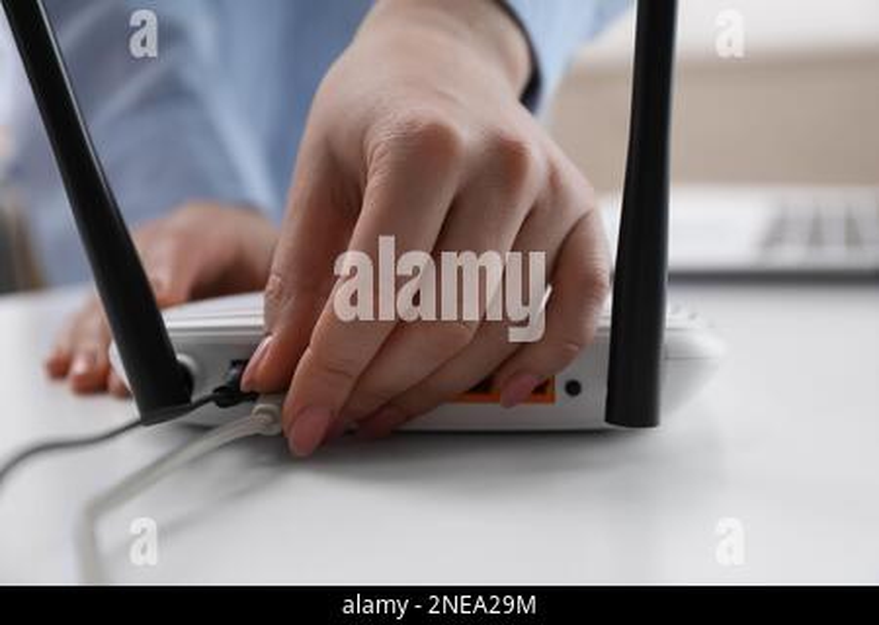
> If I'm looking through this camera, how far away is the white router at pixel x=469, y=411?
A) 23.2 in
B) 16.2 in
B) 16.2 in
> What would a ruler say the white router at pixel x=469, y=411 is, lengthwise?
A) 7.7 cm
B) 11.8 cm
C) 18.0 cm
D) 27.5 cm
C) 18.0 cm
